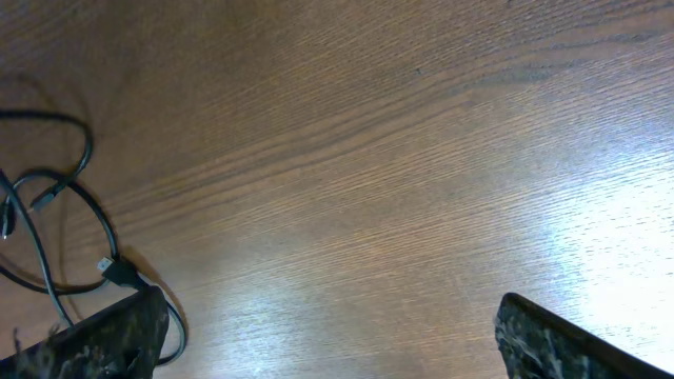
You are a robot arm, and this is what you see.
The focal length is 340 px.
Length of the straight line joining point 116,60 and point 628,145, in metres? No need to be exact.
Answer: Point 628,145 lies at a distance from point 116,60 of about 0.37 m.
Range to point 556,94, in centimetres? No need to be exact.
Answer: Looking through the camera, point 556,94 is about 21 cm away.
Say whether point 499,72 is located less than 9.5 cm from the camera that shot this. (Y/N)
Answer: N.
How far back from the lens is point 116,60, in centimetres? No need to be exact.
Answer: The camera is separated from point 116,60 by 27 cm.
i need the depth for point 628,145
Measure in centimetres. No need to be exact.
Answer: The z-distance from the camera to point 628,145 is 21 cm.
